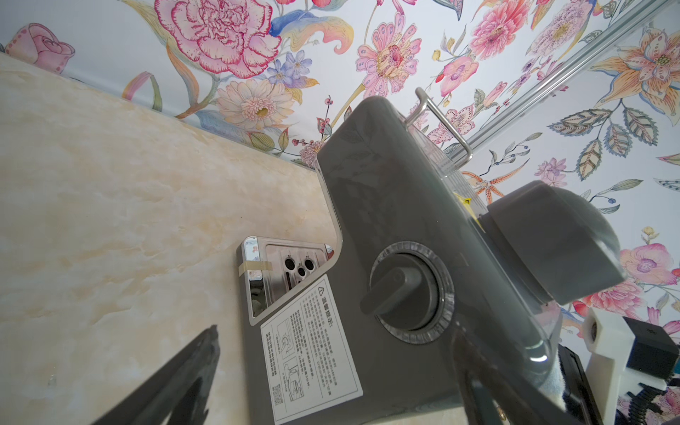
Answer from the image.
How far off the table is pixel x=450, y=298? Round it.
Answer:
24 cm
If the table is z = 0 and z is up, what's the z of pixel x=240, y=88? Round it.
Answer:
8 cm
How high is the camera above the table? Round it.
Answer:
29 cm
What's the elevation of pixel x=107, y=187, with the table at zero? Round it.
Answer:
0 cm
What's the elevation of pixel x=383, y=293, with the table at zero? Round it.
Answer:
21 cm
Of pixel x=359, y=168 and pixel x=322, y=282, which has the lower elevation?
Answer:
pixel x=322, y=282
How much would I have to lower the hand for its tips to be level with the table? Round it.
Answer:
22 cm
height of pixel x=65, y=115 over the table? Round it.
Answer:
0 cm
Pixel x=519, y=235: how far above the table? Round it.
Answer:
28 cm
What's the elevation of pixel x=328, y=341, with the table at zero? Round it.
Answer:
15 cm
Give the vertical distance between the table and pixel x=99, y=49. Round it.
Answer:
4 cm
